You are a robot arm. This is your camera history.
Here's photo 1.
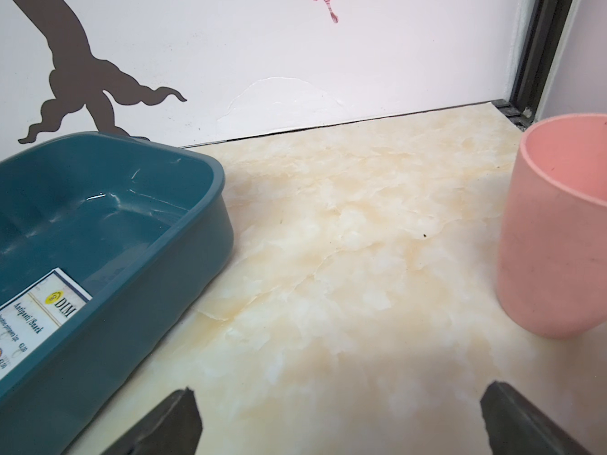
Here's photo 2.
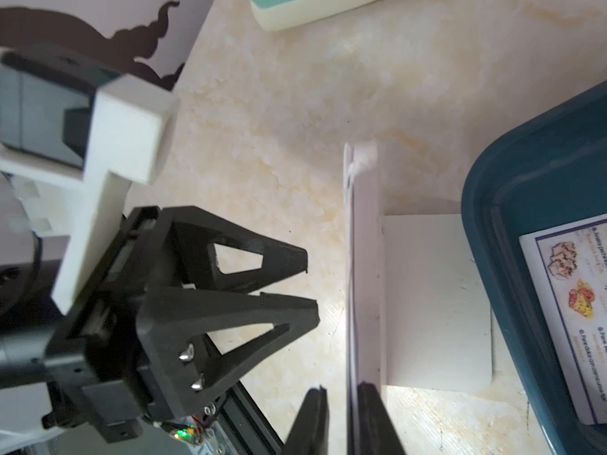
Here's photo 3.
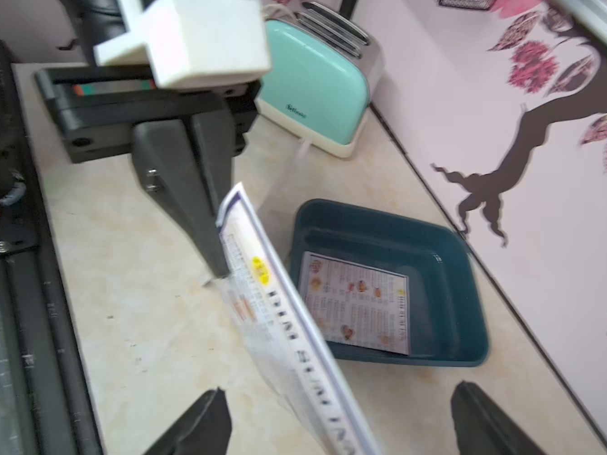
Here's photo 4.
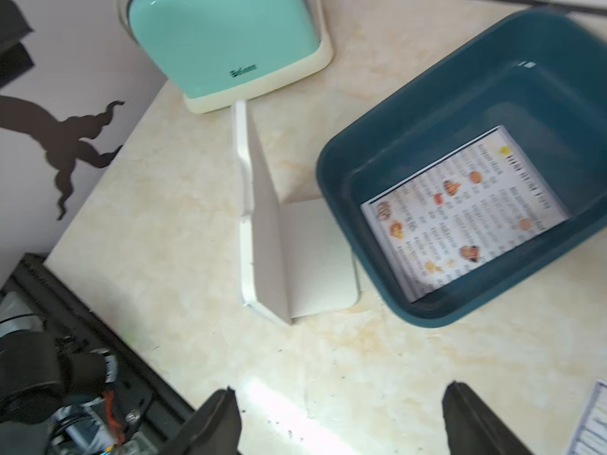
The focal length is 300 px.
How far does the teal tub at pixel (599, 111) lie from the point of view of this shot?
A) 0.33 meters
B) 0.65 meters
A
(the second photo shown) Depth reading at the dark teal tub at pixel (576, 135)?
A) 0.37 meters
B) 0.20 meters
B
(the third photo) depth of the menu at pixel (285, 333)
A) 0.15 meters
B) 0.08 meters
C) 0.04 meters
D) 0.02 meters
A
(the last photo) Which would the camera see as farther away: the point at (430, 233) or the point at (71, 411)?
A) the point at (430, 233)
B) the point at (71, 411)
B
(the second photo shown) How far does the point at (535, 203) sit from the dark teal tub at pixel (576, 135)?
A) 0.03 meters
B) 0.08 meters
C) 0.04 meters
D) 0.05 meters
D
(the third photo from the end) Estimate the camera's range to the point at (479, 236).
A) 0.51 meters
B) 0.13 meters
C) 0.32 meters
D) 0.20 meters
D
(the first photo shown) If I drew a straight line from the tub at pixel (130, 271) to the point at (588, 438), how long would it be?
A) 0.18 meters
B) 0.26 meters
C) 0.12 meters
B
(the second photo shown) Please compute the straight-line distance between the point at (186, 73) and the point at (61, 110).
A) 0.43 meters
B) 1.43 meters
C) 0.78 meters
A
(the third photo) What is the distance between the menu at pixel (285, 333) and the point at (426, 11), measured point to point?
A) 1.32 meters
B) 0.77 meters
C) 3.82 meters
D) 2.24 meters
B
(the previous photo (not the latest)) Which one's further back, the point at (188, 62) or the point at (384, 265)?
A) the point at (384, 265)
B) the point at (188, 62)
A
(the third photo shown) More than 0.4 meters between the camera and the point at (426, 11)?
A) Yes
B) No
A
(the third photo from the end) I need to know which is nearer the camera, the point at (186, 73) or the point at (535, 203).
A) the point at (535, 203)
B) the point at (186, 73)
A
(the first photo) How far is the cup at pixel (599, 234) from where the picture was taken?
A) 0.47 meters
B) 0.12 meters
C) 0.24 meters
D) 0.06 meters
B
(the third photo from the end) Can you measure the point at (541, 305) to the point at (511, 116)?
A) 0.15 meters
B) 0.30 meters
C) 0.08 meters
A
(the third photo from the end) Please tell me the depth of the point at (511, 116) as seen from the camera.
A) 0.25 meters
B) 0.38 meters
A
